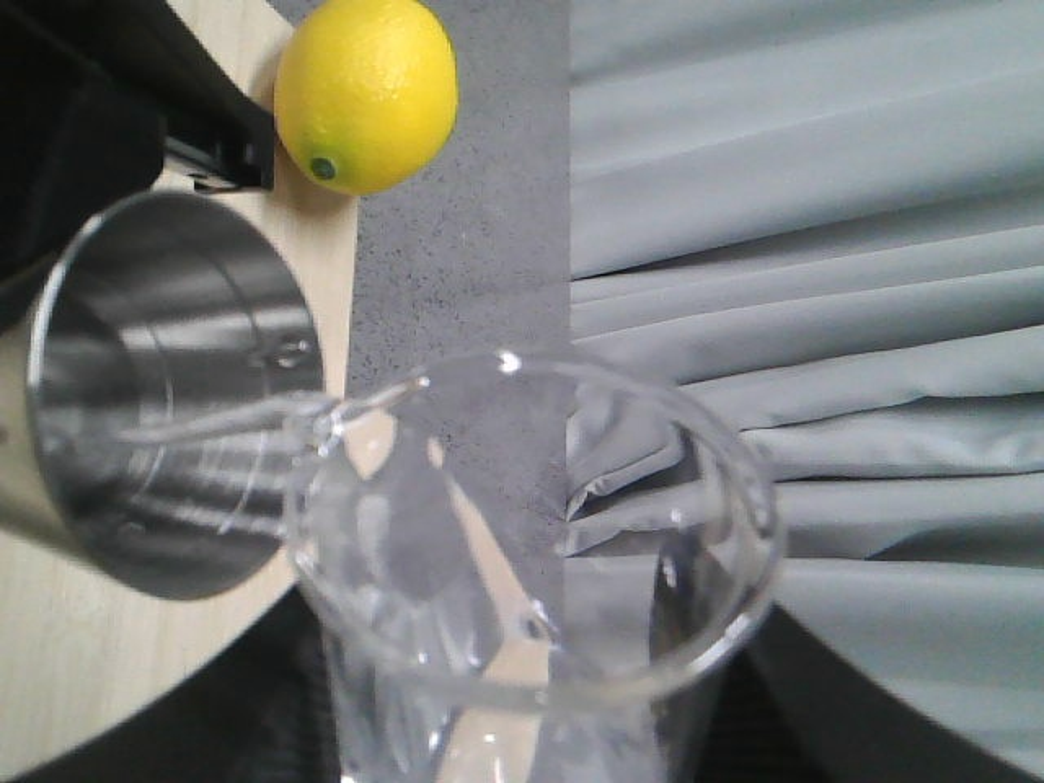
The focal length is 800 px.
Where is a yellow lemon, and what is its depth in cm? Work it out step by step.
Position in the image: (364, 90)
Opposite edges: (273, 97), (457, 97)
Apparent size = 457 - 273 = 184 px
True size: about 6.7 cm
Depth = focal length * true size / apparent size = 800 * 6.7 / 184 = 29.1 cm
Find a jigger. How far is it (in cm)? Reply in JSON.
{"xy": [162, 410], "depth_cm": 11.8}
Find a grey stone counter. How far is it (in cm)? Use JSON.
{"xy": [472, 245], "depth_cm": 50.1}
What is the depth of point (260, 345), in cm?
12.1
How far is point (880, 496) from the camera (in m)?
0.52
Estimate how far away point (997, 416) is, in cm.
52.5
